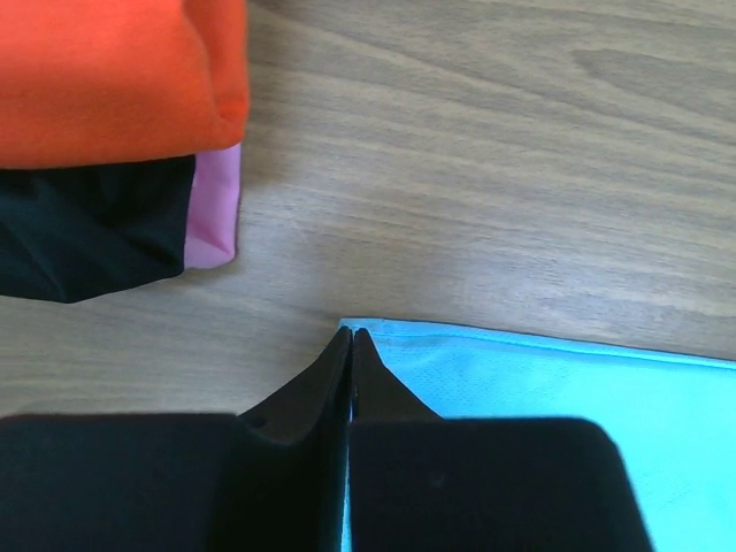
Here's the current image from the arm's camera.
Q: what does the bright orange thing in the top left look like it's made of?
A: it looks like it's made of soft fabric.
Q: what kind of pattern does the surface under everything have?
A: it has a wavy wood grain pattern.
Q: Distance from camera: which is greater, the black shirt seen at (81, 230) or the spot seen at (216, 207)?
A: The spot seen at (216, 207)
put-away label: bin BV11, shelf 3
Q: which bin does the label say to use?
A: the label says bin BV11.
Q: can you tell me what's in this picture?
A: a dark gripper is over the corner of a bright blue cloth on a wood-look surface, with folded orange, black and pinkish-purple fabric off to the left.
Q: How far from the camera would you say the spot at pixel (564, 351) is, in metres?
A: 0.176 meters
